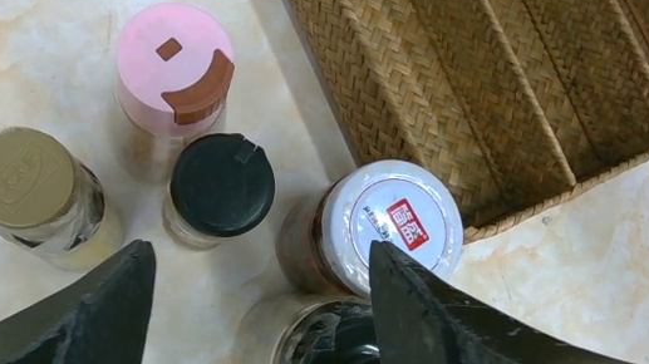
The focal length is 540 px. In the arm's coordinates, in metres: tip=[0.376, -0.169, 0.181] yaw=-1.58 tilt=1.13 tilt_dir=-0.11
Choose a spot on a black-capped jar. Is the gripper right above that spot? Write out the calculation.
Black-capped jar: pixel (219, 201)
Where the gripper would land: (204, 288)
Error right in the picture ≈ -0.005 m, ignoring height (the point only appears right of the landing spot because of the viewpoint)
Error up in the picture ≈ 0.026 m
Picture right, in the arm's axes = (cos(yaw), sin(yaw)) = (cos(-1.58), sin(-1.58)) = (-0.009, -1.000)
Picture up, in the arm's axes = (-sin(yaw), cos(yaw)) = (1.000, -0.009)
Move = error right · picture right + error up · picture up = -0.005 · (-0.009, -1.000) + 0.026 · (1.000, -0.009) = (0.026, 0.005) m
New position = tip + move = (0.376, -0.169) + (0.026, 0.005) = (0.402, -0.164) m
Distance to move = √(0.026² + 0.005²) = 0.026 m
Lined up (within 0.02 m)? 0.026 ≥ 0.02, so no
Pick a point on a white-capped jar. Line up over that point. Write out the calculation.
White-capped jar: pixel (389, 202)
Where the gripper would land: (204, 288)
Error right in the picture ≈ 0.069 m
Error up in the picture ≈ 0.031 m
Picture right, in the arm's axes = (cos(yaw), sin(yaw)) = (cos(-1.58), sin(-1.58)) = (-0.009, -1.000)
Picture up, in the arm's axes = (-sin(yaw), cos(yaw)) = (1.000, -0.009)
Move = error right · picture right + error up · picture up = 0.069 · (-0.009, -1.000) + 0.031 · (1.000, -0.009) = (0.030, -0.069) m
New position = tip + move = (0.376, -0.169) + (0.030, -0.069) = (0.406, -0.238) m
Distance to move = √(0.030² + (-0.069)²) = 0.075 m
Lined up before the move (within 0.02 m)? 0.075 ≥ 0.02, so no
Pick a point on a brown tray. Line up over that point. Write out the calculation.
Brown tray: pixel (534, 45)
Where the gripper would land: (204, 288)
Error right in the picture ≈ 0.226 m
Error up in the picture ≈ 0.168 m
Picture right, in the arm's axes = (cos(yaw), sin(yaw)) = (cos(-1.58), sin(-1.58)) = (-0.009, -1.000)
Picture up, in the arm's axes = (-sin(yaw), cos(yaw)) = (1.000, -0.009)
Move = error right · picture right + error up · picture up = 0.226 · (-0.009, -1.000) + 0.168 · (1.000, -0.009) = (0.166, -0.228) m
New position = tip + move = (0.376, -0.169) + (0.166, -0.228) = (0.542, -0.397) m
Distance to move = √(0.166² + (-0.228)²) = 0.282 m
Lined up before the move (within 0.02 m)? 0.282 ≥ 0.02, so no
